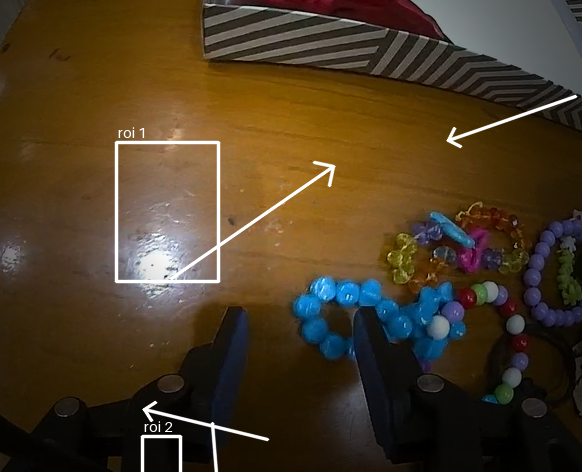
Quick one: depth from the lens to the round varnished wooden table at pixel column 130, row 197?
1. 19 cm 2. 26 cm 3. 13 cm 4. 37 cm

3

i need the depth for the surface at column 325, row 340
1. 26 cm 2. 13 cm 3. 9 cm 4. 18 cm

2

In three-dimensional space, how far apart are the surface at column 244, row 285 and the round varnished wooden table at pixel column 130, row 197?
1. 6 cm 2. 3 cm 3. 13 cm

1

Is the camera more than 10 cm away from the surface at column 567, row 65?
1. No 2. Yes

2

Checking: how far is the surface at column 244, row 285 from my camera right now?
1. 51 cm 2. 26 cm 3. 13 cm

3

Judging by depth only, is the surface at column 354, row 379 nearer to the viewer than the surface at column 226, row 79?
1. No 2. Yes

2

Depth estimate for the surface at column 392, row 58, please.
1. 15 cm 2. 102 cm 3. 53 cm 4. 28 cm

1

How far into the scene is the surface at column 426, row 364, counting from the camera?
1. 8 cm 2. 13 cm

2

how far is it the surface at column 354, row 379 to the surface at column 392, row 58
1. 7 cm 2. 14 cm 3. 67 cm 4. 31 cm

2

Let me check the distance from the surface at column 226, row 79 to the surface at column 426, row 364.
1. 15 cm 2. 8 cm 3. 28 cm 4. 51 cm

1

